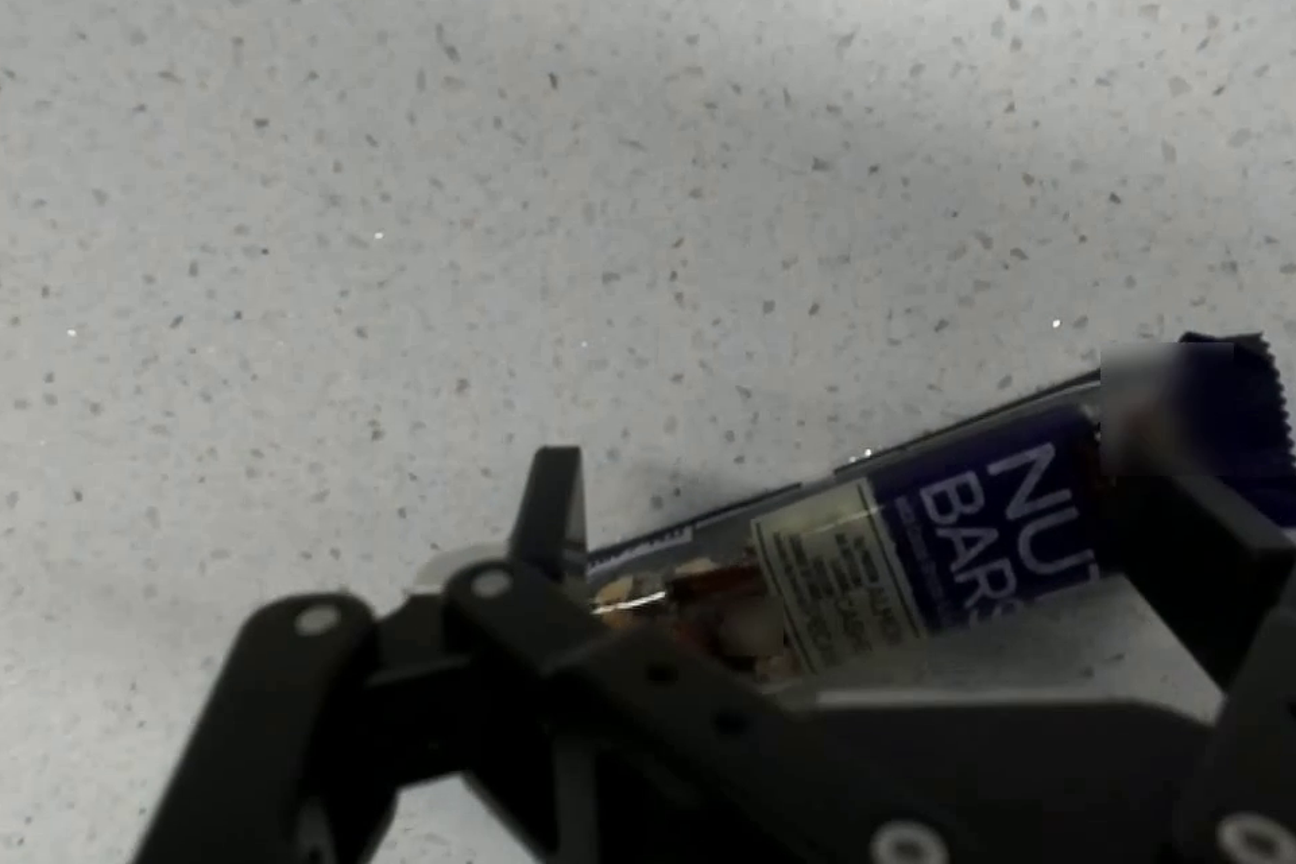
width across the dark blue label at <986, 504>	36mm
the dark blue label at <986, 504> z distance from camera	174mm
